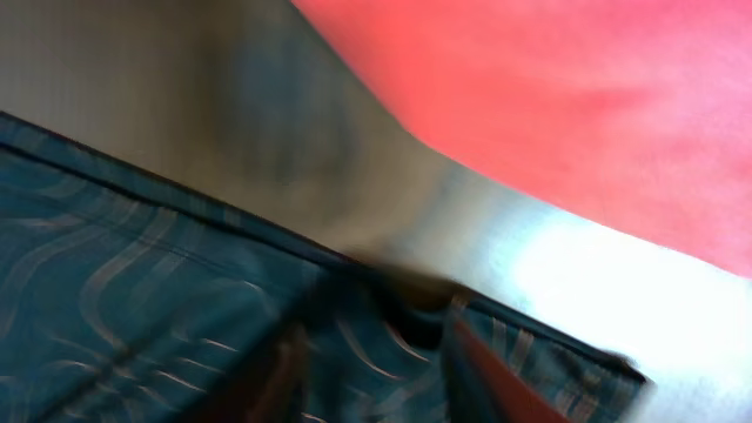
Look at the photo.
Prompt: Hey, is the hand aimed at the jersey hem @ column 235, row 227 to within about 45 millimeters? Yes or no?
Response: No

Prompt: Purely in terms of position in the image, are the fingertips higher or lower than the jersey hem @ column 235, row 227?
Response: Lower

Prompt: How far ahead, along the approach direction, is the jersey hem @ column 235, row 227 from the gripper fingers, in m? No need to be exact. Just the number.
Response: 0.07

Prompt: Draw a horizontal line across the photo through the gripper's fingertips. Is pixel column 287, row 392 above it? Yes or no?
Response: No

